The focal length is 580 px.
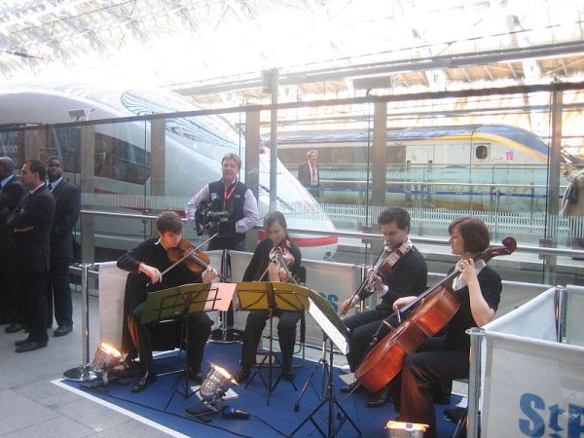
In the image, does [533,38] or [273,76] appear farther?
[533,38]

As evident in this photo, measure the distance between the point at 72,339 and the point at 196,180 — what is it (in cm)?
214

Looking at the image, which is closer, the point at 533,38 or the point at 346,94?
the point at 533,38

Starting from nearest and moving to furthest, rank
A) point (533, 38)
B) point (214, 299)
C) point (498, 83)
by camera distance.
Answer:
point (214, 299) < point (533, 38) < point (498, 83)

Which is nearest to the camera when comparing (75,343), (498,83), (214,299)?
(214,299)

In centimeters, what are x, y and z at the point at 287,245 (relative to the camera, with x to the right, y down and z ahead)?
(-4, 22, 475)

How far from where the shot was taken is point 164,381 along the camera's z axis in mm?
4469

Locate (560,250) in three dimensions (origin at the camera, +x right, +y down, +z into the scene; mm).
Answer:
(1888, 223, 4074)

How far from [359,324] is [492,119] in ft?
7.40

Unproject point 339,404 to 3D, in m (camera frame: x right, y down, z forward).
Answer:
(0.29, 1.15, 3.60)

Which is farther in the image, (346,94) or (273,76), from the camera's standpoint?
(346,94)

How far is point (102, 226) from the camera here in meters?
7.35

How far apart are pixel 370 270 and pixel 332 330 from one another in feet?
3.64

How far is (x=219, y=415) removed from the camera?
12.5ft

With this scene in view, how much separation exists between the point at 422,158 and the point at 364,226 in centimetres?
80

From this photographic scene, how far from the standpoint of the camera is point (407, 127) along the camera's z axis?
504 centimetres

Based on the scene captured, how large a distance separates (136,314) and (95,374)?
645 millimetres

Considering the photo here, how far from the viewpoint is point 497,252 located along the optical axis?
3070 mm

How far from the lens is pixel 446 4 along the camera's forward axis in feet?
37.0

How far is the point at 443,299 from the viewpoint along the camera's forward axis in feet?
9.96

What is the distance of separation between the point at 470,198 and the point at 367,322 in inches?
53.4

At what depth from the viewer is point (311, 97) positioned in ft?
58.5

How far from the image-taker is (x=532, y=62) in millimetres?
13664
